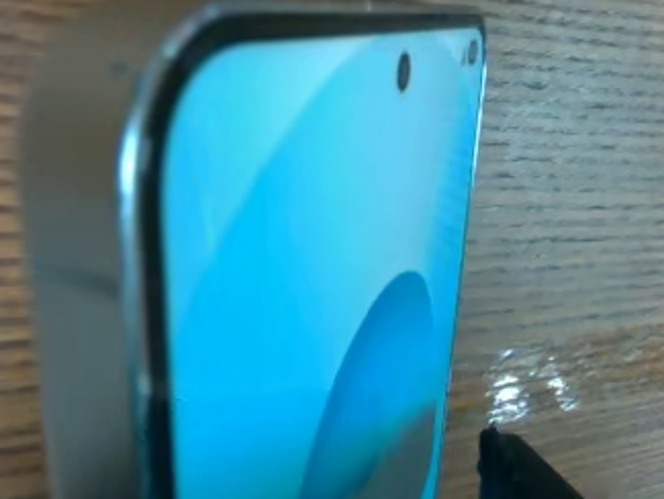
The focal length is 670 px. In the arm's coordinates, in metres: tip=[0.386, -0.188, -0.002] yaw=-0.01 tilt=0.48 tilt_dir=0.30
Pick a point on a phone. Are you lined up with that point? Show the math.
Phone: pixel (252, 125)
Going straight down, the gripper lands at: (362, 464)
Gap right in the picture ≈ -0.021 m
Gap up in the picture ≈ 0.053 m
Picture right, in the arm's axes = (cos(yaw), sin(yaw)) = (cos(-0.01), sin(-0.01)) = (1.000, -0.010)
Picture up, in the arm's axes = (-sin(yaw), cos(yaw)) = (0.010, 1.000)
Move = gap right × picture right + gap up × picture up = -0.021 × (1.000, -0.010) + 0.053 × (0.010, 1.000) = (-0.020, 0.053) m
New position = tip + move = (0.386, -0.188) + (-0.020, 0.053) = (0.366, -0.135) m
Length of the move = √((-0.020)² + 0.053²) = 0.057 m
Lined up (within 0.02 m)? 0.057 ≥ 0.02, so no
